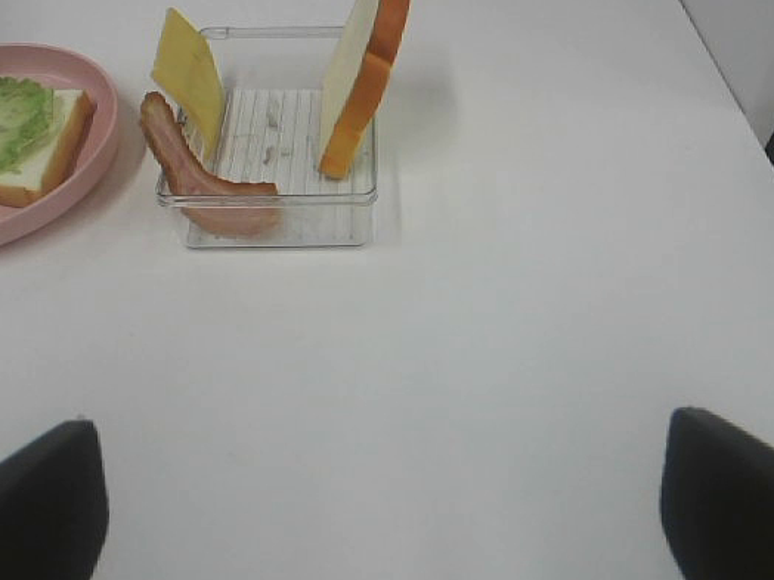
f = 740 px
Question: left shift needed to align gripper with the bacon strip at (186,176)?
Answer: Yes

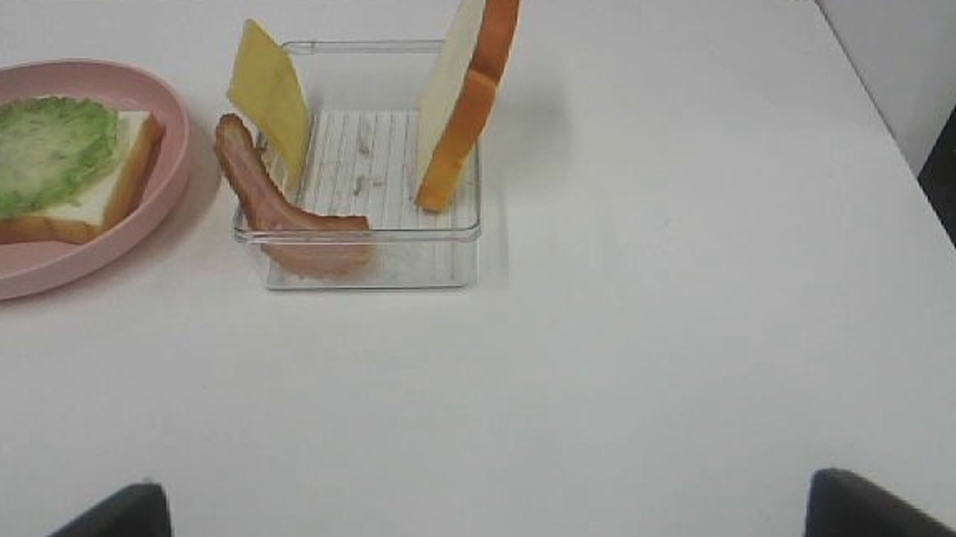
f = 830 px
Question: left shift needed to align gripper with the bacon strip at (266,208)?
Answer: Yes

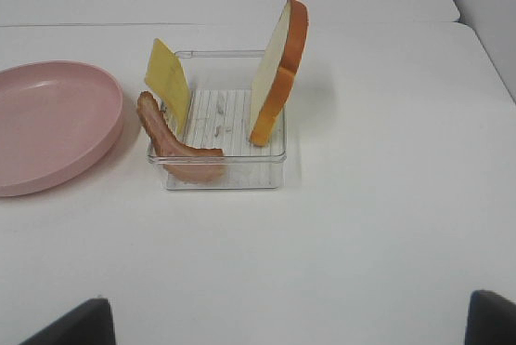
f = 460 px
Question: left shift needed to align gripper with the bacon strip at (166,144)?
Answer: Yes

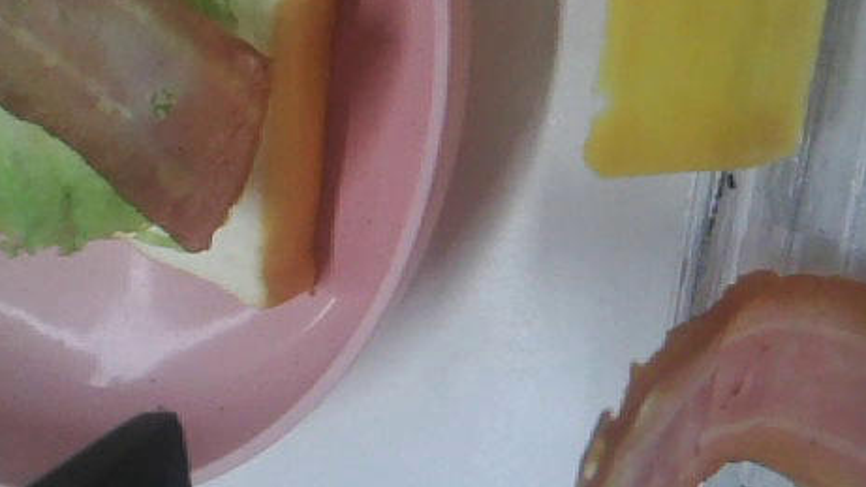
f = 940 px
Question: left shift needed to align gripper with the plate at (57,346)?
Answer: Yes

